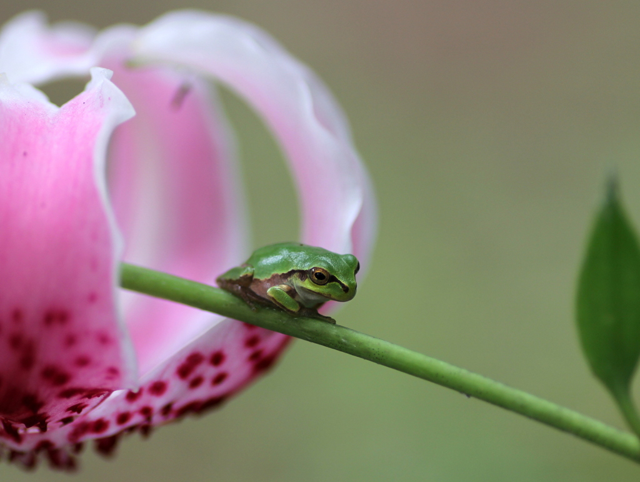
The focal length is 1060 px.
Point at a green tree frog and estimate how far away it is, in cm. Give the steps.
Pixel: (294, 278)
Edges: (217, 279), (355, 277)
Span in pixels = sqrt((355 - 217)^2 + (279 - 277)^2) = 138 px
Actual span ≈ 2.4 cm
Distance from the camera = focal length * actual span / span in pixels = 1060 * 2.4 / 138 = 18.4 cm
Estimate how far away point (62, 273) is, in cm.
16.1
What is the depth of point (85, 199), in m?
0.157
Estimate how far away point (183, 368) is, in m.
0.182
